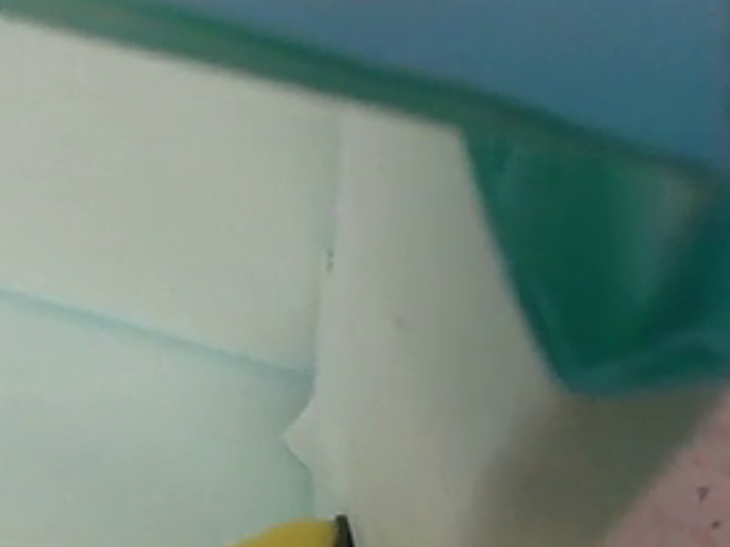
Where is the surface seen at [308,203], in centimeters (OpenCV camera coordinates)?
(-0.8, -1.0, 14.6)

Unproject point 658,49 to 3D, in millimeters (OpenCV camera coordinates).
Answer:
(14, -11, 51)

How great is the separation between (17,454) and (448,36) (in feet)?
0.350

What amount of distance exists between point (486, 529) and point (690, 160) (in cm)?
2.5

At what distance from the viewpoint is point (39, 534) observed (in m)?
0.135

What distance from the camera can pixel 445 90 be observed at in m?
0.049

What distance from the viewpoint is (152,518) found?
13.7 centimetres

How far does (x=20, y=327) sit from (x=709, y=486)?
0.094 metres

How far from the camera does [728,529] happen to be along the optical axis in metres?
0.134

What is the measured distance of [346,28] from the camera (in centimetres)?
5.0

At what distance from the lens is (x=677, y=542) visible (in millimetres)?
133

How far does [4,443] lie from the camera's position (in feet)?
0.457

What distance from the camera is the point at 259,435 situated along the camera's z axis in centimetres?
14.2

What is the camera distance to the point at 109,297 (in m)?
0.147

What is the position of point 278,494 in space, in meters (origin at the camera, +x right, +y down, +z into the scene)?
(-0.011, 0.028, 0.139)
